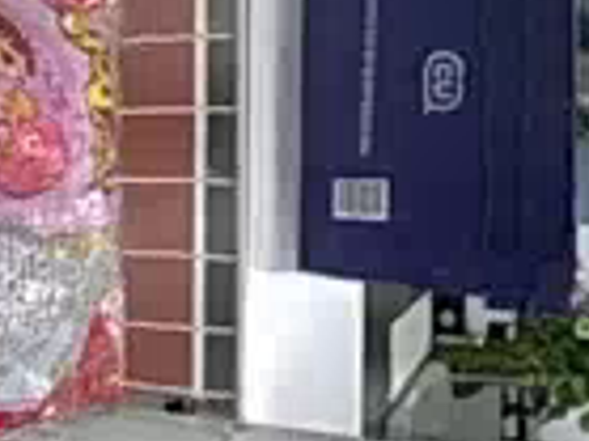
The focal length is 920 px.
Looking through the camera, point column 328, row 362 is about 4.5 ft away.
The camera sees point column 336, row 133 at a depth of 4.0 ft.
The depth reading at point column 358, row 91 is 3.9 ft.
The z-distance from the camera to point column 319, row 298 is 4.4 ft.
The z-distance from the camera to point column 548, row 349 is 24.4 ft.
